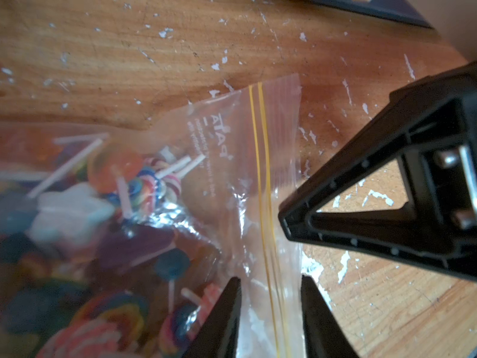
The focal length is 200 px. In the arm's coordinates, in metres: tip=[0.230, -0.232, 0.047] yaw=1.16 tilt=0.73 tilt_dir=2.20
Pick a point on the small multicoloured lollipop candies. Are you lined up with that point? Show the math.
Small multicoloured lollipop candies: at (146, 185)
Where the gripper would land if lowered vertically: (246, 266)
Offset right in the image ~ -0.055 m
Offset up in the image ~ 0.045 m
Image right, in the arm's axes = (cos(yaw), sin(yaw)) = (cos(1.16), sin(1.16)) = (0.399, 0.917)
Image up, in the arm's axes = (-sin(yaw), cos(yaw)) = (-0.917, 0.399)
Move = offset right * image right + offset up * image up = -0.055 * (0.399, 0.917) + 0.045 * (-0.917, 0.399) = (-0.063, -0.032) m
Target = tip + move = (0.230, -0.232) + (-0.063, -0.032) = (0.167, -0.264) m
Length of the move = sqrt((-0.063)**2 + (-0.032)**2) = 0.071 m
Lined up (within 0.02 m)? 0.071 >= 0.02, so no
